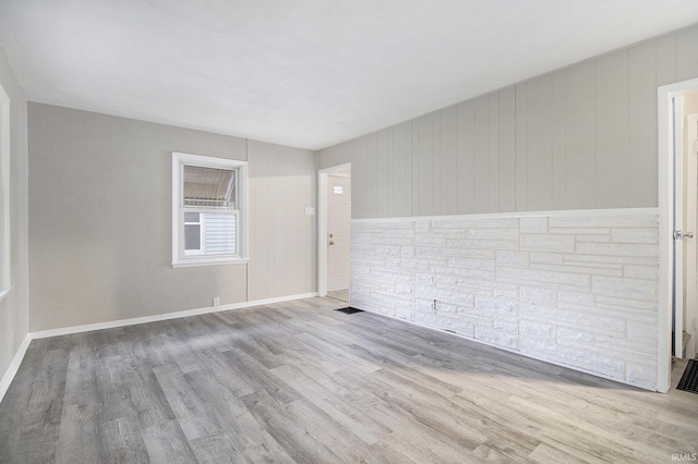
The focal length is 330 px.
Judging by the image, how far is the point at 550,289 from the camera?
9.86 feet

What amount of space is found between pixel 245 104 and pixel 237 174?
1742 millimetres

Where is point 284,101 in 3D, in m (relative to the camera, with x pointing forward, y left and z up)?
(3.73, 0.73, 1.46)

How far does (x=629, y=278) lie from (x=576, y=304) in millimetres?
439

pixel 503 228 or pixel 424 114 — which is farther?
pixel 424 114

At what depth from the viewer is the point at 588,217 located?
279cm

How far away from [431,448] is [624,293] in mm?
1983

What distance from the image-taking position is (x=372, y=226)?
4.96 metres

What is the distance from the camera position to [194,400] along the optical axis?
240 cm

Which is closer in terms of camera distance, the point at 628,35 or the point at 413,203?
the point at 628,35

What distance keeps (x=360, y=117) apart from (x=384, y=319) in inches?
106

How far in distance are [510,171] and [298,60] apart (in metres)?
2.27

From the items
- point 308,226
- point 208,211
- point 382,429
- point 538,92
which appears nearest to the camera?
point 382,429

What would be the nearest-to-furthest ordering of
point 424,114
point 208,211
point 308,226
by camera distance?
point 424,114
point 208,211
point 308,226

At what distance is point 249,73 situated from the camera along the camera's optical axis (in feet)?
10.0

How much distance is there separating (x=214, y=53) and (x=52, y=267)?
3.17m

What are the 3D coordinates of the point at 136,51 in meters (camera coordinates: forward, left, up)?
(2.67, 1.71, 1.45)

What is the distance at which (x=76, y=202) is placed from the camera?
13.0 ft

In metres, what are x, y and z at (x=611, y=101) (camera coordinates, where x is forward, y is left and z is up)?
(2.68, -2.12, 1.05)

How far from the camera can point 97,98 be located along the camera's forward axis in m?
3.63

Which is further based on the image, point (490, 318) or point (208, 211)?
point (208, 211)

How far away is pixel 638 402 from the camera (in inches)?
91.4

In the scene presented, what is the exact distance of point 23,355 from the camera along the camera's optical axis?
3.20 m
